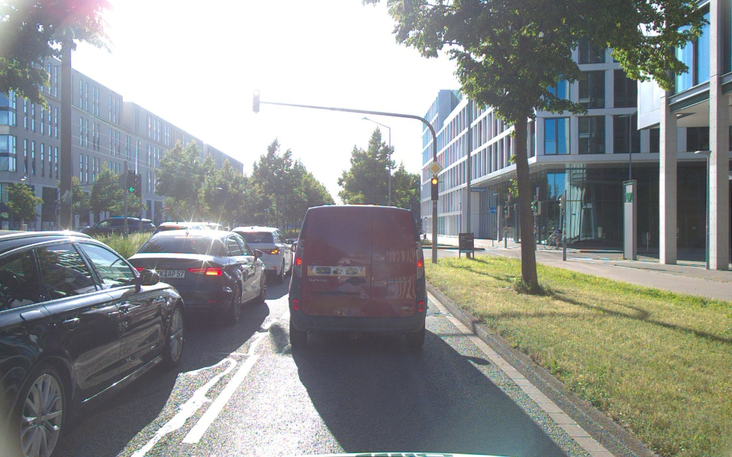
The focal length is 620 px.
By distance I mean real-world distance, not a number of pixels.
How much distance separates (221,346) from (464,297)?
5.83 m

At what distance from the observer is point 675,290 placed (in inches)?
633

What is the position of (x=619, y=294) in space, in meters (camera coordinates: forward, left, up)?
(14.40, -5.79, -1.55)

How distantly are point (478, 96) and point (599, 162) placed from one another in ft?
125

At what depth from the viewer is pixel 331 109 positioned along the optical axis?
77.1 feet

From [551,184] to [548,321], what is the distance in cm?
4689

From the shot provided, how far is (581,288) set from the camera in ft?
49.5

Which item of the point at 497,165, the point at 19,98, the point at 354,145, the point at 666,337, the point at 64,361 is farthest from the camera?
the point at 354,145

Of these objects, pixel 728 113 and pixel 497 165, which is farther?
pixel 497 165

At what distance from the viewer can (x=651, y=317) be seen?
394 inches

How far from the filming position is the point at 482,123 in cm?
7071

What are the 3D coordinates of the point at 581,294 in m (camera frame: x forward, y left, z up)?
(13.66, -4.66, -1.48)

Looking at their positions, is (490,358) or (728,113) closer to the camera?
(490,358)

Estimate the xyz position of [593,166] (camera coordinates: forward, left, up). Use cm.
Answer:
(5312, -1911, 480)

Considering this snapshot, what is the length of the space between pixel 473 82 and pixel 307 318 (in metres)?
9.36

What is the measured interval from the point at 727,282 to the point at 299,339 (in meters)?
16.2

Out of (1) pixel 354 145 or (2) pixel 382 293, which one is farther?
(1) pixel 354 145

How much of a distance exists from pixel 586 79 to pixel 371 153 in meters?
54.7

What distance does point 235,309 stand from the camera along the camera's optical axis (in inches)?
365

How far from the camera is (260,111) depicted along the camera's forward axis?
913 inches

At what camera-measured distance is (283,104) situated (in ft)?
77.0

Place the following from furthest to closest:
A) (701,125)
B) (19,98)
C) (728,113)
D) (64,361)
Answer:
(701,125), (728,113), (19,98), (64,361)

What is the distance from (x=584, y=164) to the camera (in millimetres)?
50448
